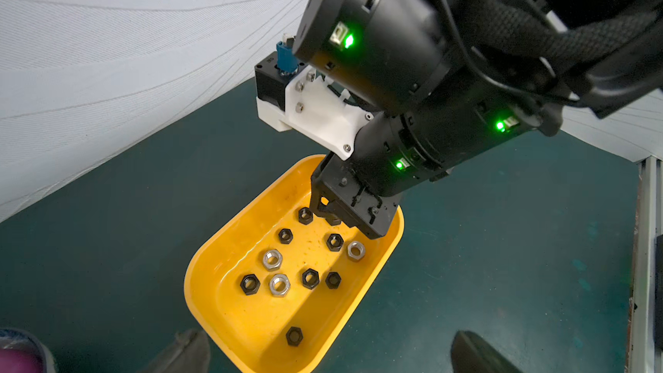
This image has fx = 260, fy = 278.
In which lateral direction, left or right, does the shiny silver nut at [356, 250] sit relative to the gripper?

Right

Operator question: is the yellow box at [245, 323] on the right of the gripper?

Nope

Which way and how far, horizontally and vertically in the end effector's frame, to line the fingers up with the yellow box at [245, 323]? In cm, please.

Left 9.8 cm, down 16.8 cm

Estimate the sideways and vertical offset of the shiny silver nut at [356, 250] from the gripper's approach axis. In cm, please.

Right 3.6 cm, down 13.5 cm

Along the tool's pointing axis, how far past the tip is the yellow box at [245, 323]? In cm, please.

14.5 cm

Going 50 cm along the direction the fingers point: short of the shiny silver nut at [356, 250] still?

Nope

